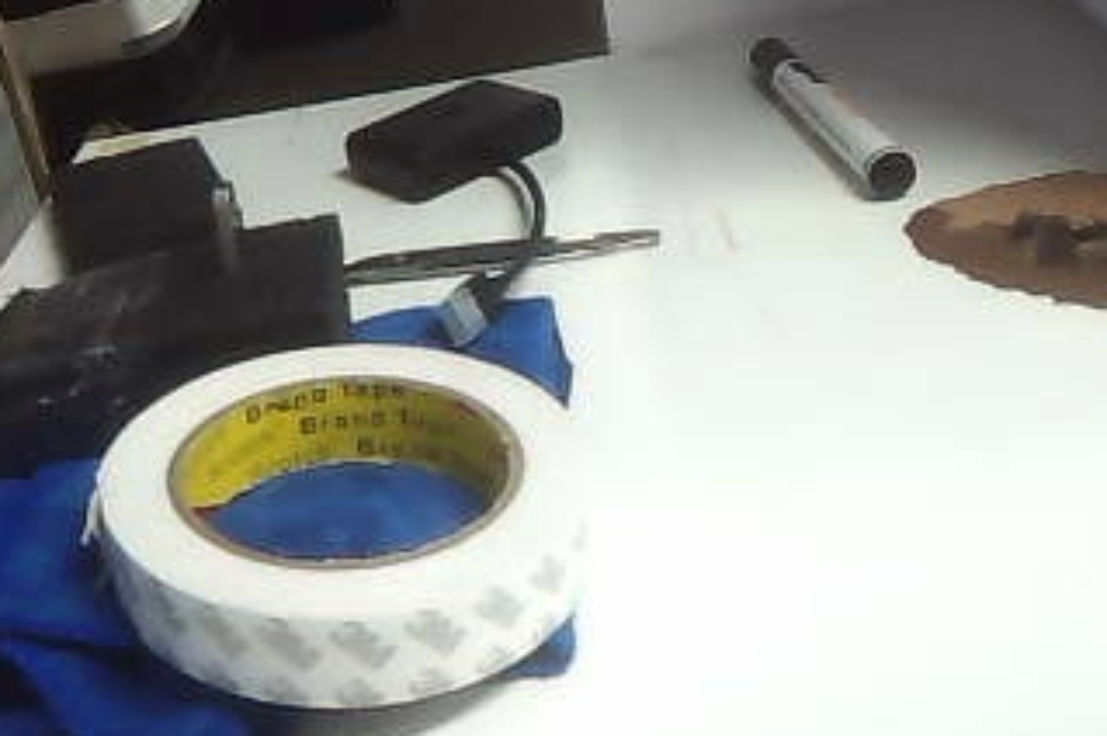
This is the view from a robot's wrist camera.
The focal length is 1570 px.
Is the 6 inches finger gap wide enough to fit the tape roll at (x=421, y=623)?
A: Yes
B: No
A

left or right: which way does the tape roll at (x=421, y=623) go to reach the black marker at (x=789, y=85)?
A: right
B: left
A

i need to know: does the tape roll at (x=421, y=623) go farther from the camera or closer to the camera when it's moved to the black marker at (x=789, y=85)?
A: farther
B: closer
A

